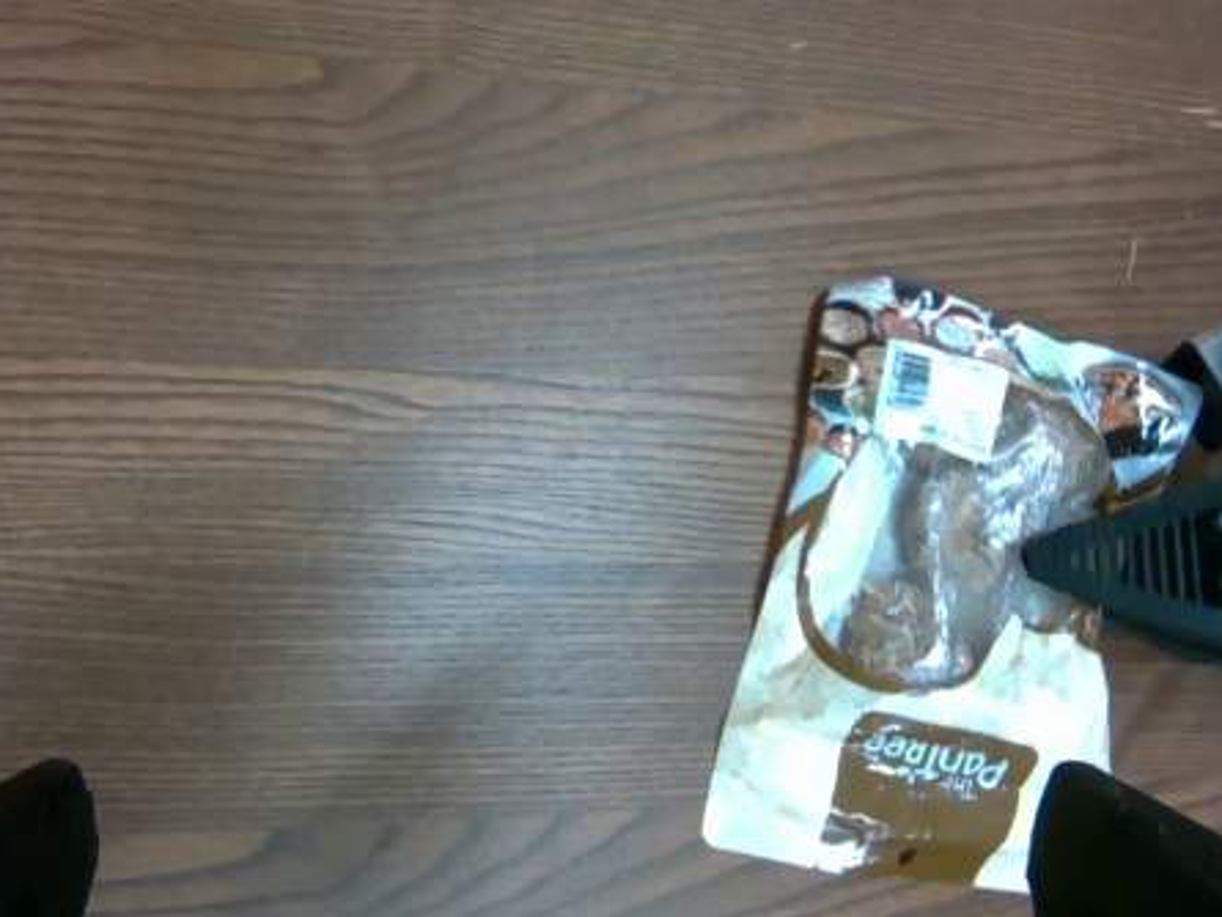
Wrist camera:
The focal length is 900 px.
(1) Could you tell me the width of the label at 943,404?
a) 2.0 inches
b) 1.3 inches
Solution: a) 2.0 inches
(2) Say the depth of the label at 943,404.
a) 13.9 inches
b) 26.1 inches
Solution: a) 13.9 inches
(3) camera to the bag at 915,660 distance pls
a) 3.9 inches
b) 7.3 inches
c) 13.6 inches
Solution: c) 13.6 inches
